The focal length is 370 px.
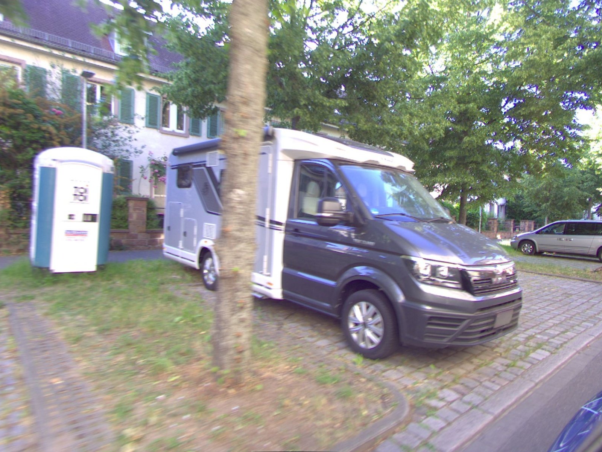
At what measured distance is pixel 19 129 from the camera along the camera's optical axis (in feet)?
28.7

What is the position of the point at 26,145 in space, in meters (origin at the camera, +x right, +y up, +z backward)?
(-6.87, 1.93, -9.21)

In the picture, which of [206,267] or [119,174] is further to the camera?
[119,174]

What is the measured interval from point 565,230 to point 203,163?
55.5ft

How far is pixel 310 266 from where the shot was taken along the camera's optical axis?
15.4ft

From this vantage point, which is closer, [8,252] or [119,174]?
[8,252]

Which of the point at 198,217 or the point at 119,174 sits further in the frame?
the point at 119,174

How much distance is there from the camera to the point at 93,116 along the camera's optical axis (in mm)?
4637

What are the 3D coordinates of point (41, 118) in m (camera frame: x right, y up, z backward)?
(-6.55, 2.61, -9.28)

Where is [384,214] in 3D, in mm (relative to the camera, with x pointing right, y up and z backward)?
(911, 121, -4072)

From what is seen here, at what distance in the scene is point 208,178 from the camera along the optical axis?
6692mm

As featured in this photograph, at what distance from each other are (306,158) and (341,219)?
1282 mm

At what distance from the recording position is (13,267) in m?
6.46

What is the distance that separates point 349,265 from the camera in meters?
4.21

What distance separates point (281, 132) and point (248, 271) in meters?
2.03

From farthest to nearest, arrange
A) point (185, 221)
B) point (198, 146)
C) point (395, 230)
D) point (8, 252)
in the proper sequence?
point (8, 252)
point (185, 221)
point (198, 146)
point (395, 230)

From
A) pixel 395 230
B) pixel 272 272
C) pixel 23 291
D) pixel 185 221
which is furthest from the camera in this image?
pixel 185 221

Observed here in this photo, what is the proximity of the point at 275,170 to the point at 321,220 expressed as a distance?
1393 mm

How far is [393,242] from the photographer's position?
3782 mm

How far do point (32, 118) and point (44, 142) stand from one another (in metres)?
0.64

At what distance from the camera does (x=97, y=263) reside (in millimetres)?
6931

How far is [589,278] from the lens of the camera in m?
10.4

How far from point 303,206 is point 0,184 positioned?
8.59m
